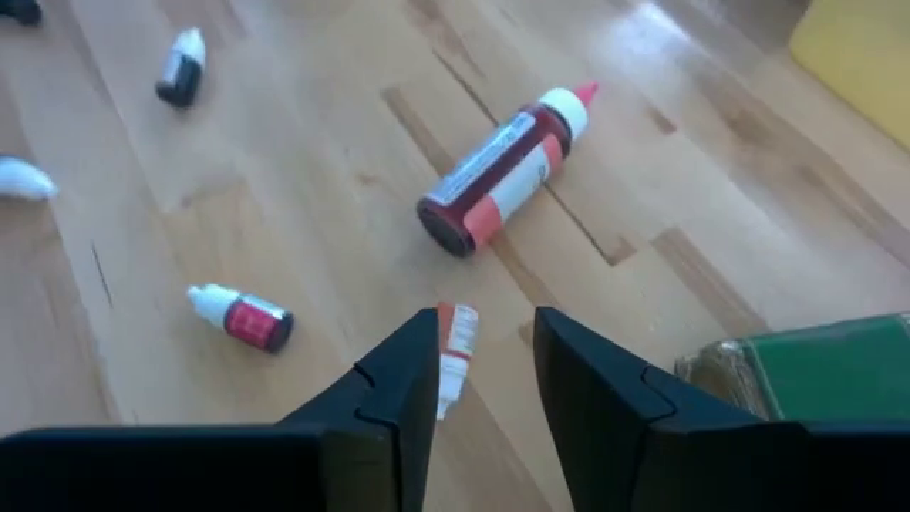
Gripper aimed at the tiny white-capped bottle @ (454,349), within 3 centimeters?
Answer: No.
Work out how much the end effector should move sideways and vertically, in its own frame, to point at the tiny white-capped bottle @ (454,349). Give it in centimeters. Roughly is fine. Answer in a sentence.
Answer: Shift 1 centimeter to the left and 5 centimeters down.
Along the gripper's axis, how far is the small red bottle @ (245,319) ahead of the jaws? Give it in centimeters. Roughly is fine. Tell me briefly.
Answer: 7 centimeters or so.
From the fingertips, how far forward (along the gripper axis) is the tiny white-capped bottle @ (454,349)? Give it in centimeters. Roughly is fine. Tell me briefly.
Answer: 7 centimeters from the fingertips.
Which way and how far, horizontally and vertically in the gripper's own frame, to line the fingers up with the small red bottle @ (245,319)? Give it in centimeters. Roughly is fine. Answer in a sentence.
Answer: The in-plane displacement from the gripper axis to the small red bottle @ (245,319) amounts to 10 centimeters to the left and 4 centimeters down.
